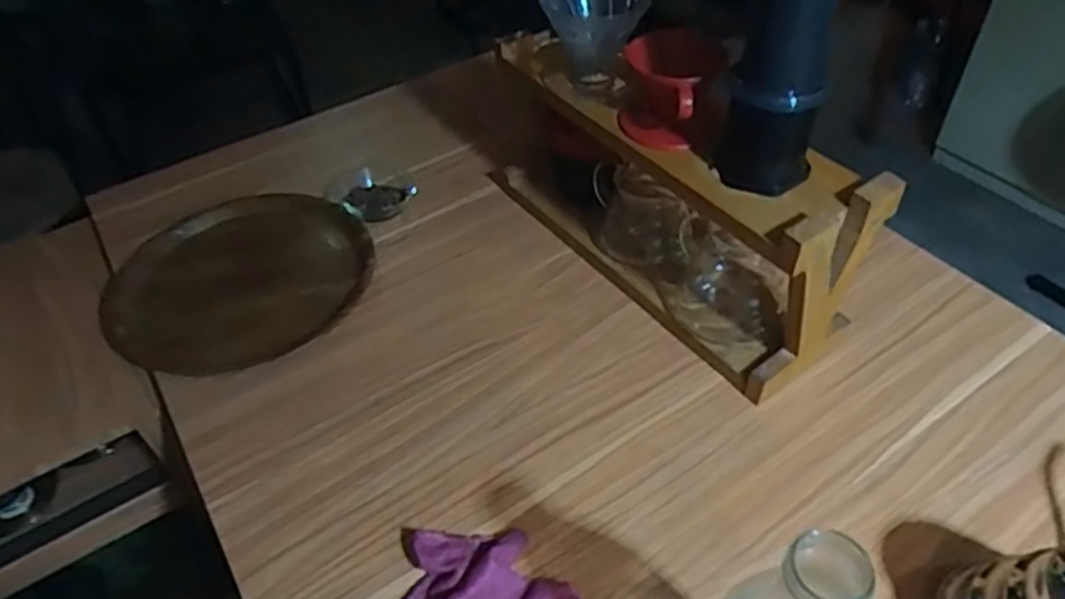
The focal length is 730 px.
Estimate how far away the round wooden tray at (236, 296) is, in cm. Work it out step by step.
Edge pixels: (102, 332), (371, 238)
Real size ≈ 33.7 cm
Size in the image = √((371 - 102)² + (332 - 238)²) = 285 px
Distance = focal length · real size / size in the image = 730 · 33.7 / 285 = 86.3 cm
